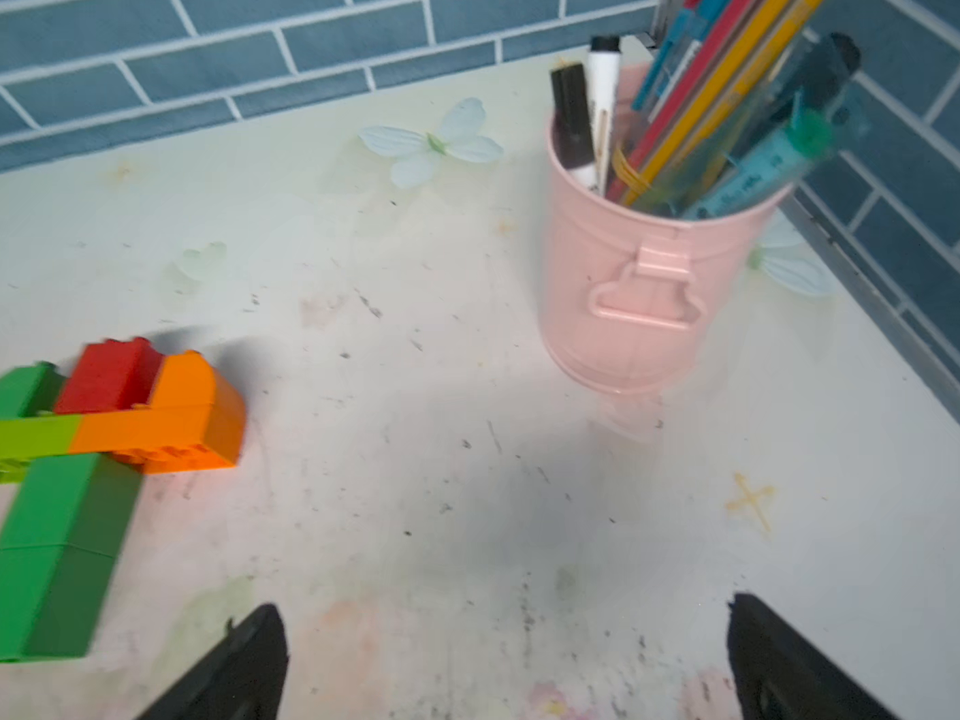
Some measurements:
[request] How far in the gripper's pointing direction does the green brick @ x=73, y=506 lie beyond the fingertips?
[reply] 9.4 cm
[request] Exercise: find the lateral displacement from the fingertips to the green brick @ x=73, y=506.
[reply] left by 19.4 cm
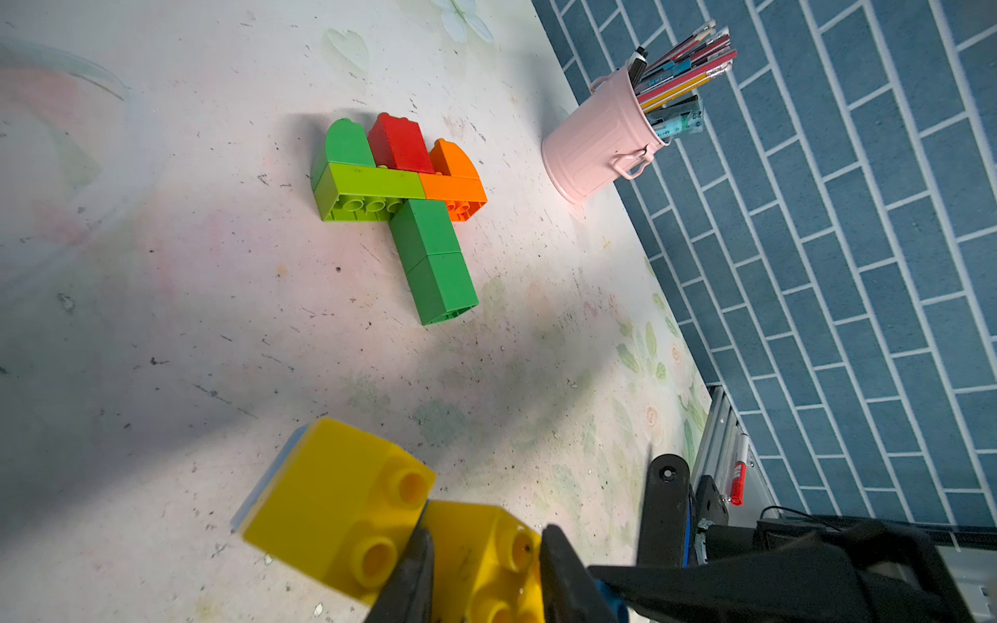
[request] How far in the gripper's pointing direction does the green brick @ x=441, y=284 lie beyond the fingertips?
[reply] 16.6 cm
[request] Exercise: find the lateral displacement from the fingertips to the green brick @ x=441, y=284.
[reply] left by 3.1 cm
